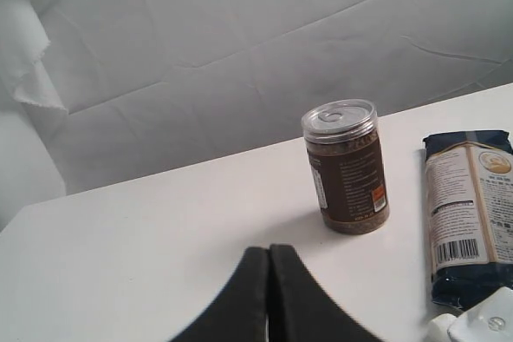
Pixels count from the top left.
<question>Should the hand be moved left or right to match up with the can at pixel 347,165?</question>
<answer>right</answer>
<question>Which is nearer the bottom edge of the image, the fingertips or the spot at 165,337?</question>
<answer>the spot at 165,337</answer>
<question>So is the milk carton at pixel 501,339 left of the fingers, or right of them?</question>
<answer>right</answer>
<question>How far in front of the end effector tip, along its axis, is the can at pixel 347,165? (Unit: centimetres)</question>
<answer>about 25.9 centimetres</answer>
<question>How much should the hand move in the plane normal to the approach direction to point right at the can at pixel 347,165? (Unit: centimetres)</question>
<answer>7.1 centimetres right and 4.9 centimetres down</answer>
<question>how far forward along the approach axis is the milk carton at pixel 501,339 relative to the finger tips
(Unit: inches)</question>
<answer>about 2.7 inches</answer>
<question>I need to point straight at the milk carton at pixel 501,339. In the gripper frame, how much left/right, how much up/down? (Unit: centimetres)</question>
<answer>11.2 centimetres right and 7.3 centimetres down</answer>
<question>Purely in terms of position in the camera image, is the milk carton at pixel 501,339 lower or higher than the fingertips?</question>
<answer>lower</answer>
